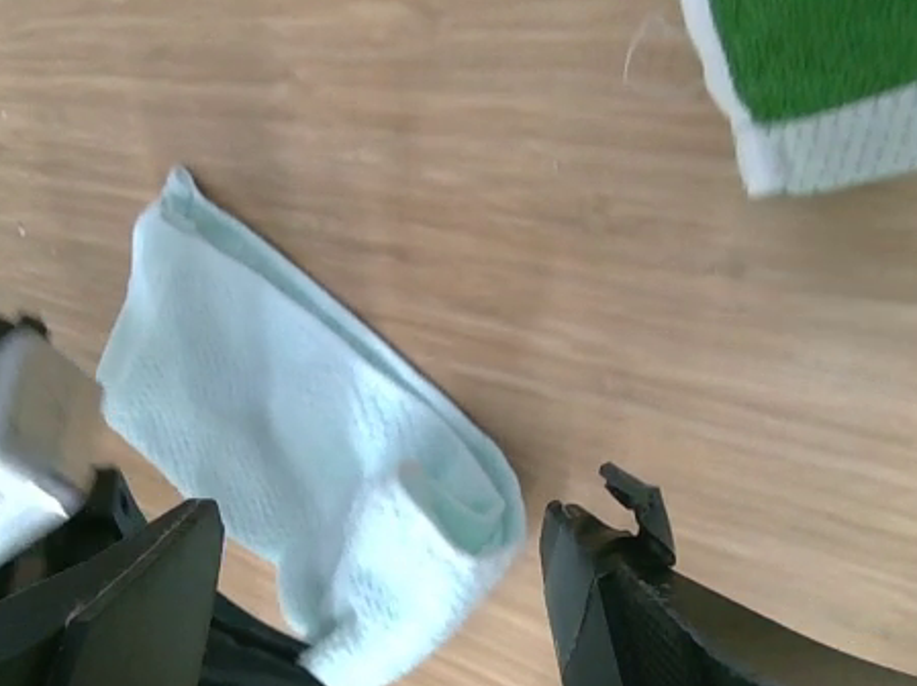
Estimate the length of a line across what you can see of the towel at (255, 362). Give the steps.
Real span ≈ 18.7 cm
Edge pixels: (151, 205), (440, 643)
Span in pixels = √((440 − 151)² + (643 − 205)²) = 525 px
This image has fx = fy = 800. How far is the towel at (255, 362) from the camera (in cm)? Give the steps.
Distance from the camera = focal length × real span ÷ span in pixels = 800 × 18.7 ÷ 525 = 28.5 cm
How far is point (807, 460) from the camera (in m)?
0.200
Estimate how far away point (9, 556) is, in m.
0.177
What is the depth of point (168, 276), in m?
0.301
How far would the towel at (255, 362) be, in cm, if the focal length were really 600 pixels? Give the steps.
Distance from the camera = focal length × real span ÷ span in pixels = 600 × 18.7 ÷ 525 = 21.4 cm
